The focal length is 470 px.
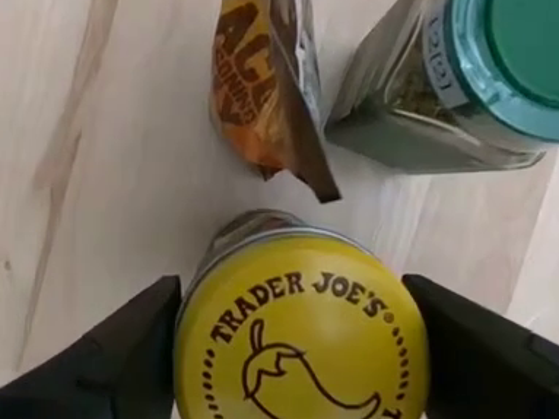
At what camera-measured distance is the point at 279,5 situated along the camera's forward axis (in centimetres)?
7.9

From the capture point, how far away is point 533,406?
0.064 metres

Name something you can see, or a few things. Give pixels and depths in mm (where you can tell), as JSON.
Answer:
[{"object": "yellow-lidded jar", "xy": [299, 356], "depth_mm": 82}, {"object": "orange packet", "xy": [267, 70]}, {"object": "green-lidded jar", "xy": [523, 53], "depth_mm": 87}]

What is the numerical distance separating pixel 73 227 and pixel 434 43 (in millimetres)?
149

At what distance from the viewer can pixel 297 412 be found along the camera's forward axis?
0.270 ft

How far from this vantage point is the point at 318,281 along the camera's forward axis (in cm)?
8.3

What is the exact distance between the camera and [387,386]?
84mm

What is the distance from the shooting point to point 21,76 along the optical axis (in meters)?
0.178

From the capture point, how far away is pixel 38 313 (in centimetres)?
18.4

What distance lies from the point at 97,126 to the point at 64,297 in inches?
2.74

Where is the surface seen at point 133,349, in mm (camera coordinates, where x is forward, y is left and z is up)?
(70, 22, -21)

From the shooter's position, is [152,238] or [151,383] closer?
[151,383]

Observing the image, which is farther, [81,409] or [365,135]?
[365,135]

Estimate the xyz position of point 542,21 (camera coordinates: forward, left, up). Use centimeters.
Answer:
(8.7, -4.6, 3.3)

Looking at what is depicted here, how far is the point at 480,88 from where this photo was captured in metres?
0.088

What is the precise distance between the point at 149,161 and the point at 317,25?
8.5cm

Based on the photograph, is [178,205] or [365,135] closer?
[365,135]

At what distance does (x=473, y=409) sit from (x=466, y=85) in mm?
55
